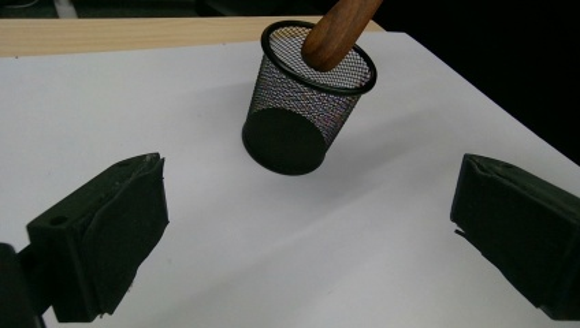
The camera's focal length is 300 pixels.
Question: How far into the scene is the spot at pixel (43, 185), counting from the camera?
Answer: 7.6 inches

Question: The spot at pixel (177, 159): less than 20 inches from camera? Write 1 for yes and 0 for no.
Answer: 1

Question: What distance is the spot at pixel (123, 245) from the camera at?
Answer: 2.6 inches

